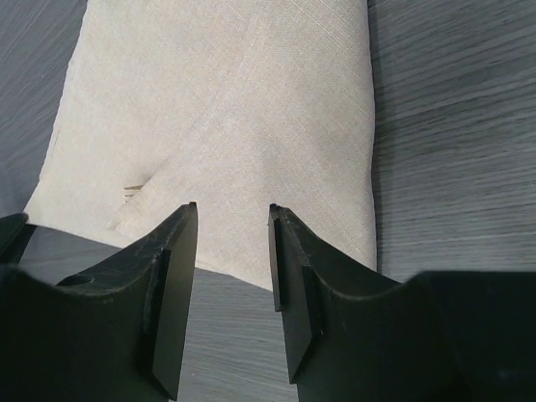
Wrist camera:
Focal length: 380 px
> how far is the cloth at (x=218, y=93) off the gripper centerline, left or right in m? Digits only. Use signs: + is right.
-0.013
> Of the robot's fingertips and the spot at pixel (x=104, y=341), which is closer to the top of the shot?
The robot's fingertips
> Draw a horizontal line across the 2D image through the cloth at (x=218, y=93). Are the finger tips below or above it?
Below
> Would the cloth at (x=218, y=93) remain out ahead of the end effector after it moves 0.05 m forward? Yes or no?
Yes
